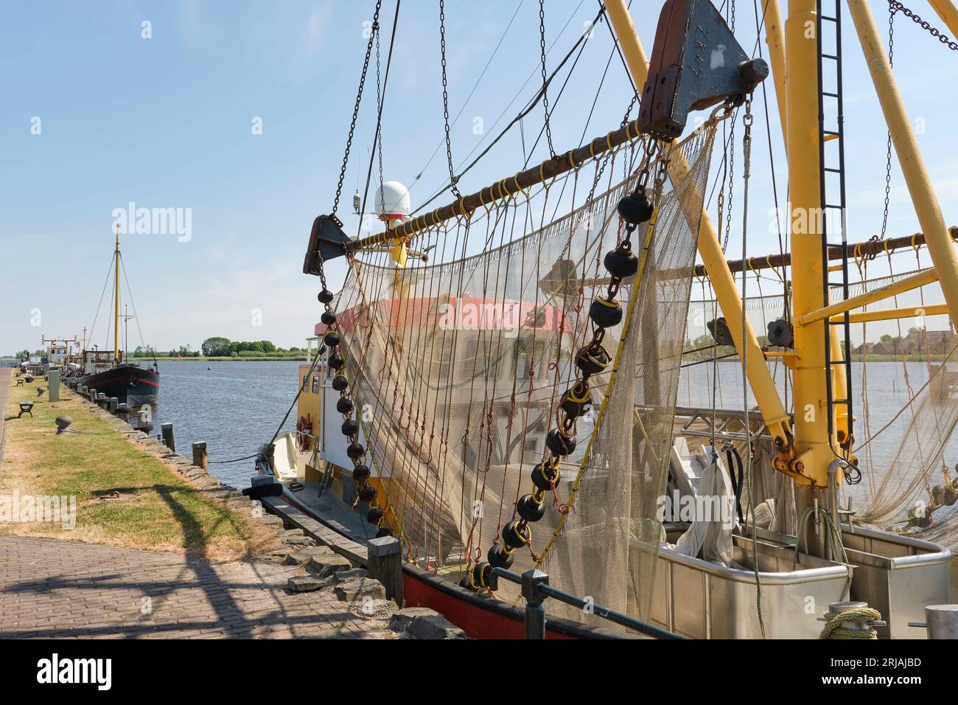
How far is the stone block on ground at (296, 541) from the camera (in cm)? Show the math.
Endpoints: (282, 539), (314, 542)
Actual span ≈ 34.5 cm
Span in the image = √((314 - 282)² + (542 - 539)²) = 32 px
Focal length ≈ 660 px
Distance from the camera = focal length × actual span / span in the image = 660 × 34.5 / 32 = 711.6 cm
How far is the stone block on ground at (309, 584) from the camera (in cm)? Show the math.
Endpoints: (285, 585), (327, 583)
Actual span ≈ 35.4 cm
Span in the image = √((327 - 285)² + (585 - 583)²) = 42 px
Distance from the camera = focal length × actual span / span in the image = 660 × 35.4 / 42 = 556.3 cm
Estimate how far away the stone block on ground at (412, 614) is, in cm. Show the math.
Endpoints: (390, 629), (432, 609)
Actual span ≈ 33.9 cm
Span in the image = √((432 - 390)² + (629 - 609)²) = 47 px
Distance from the camera = focal length × actual span / span in the image = 660 × 33.9 / 47 = 476.0 cm
